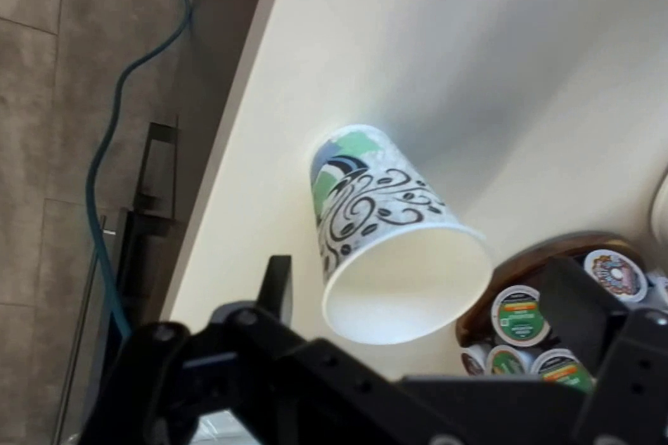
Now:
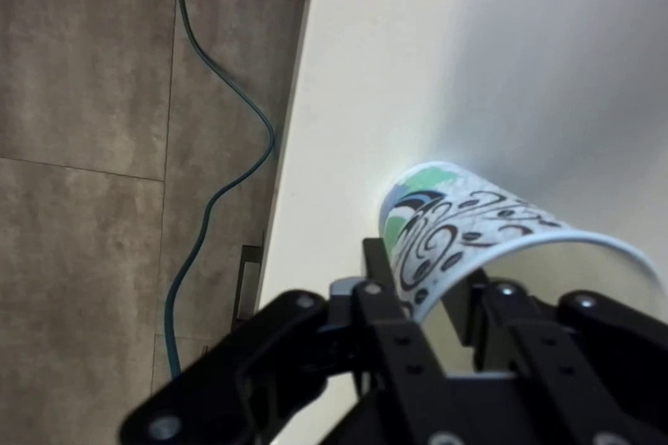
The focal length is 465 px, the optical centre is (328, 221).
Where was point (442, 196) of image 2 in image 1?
[366, 168]
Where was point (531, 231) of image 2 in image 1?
[422, 216]
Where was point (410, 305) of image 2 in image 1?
[337, 253]
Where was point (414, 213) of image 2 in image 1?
[344, 176]
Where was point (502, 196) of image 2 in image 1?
[408, 177]
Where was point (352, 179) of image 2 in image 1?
[293, 130]
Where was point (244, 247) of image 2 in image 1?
[153, 125]
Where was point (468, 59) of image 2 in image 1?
[401, 50]
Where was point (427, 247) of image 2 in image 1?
[352, 212]
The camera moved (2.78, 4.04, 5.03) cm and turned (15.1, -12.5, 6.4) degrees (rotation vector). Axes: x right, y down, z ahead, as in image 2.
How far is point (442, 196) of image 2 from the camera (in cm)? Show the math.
Same point in image 1: (366, 168)
Lens distortion: small
With the camera's turn undone = (366, 168) rotated by (-15.1, 12.5, -6.4) degrees = (473, 282)
Disparity in y = 282 - 196 = 86 px
Pixels from centre = 282 - 221 = 61 px
Depth = (focal length · move down - pixels from centre · move ahead) / disparity = (465 · 4.04 - 61 · 5.03) / 86 = (1878.6 - 306.83) / 86 = 1571.77 / 86 = 18.3 cm
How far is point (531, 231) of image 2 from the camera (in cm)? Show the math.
Same point in image 1: (422, 216)
Lens distortion: small
With the camera's turn undone = (422, 216) rotated by (-15.1, 12.5, -6.4) degrees = (546, 328)
Disparity in y = 328 - 231 = 97 px
Pixels from centre = 328 - 221 = 107 px
Depth = (focal length · move down - pixels from centre · move ahead) / disparity = (465 · 4.04 - 107 · 5.03) / 97 = (1878.6 - 538.21) / 97 = 1340.39 / 97 = 13.8 cm
